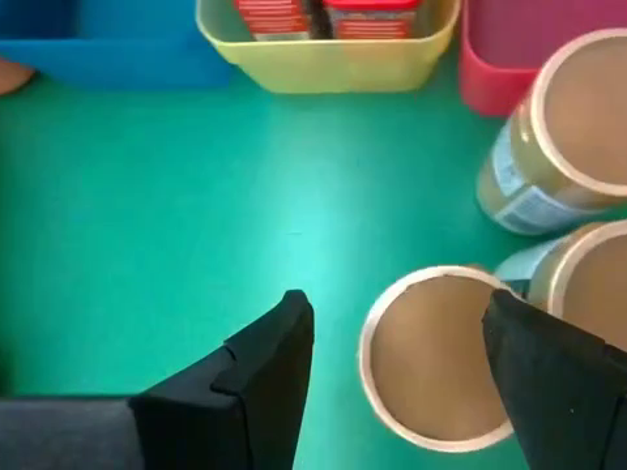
Query: Give me the side offset to the blue tray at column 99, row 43, measured from the fingertips. (in cm)
Result: Roughly 14.2 cm left for the blue tray.
Query: What's the depth of the blue tray in this frame? (in cm)
Result: Close to 21.3 cm.
Query: In the robot's wrist image, does the tool tip move up or down to aim at the blue tray?
Result: Shift up.
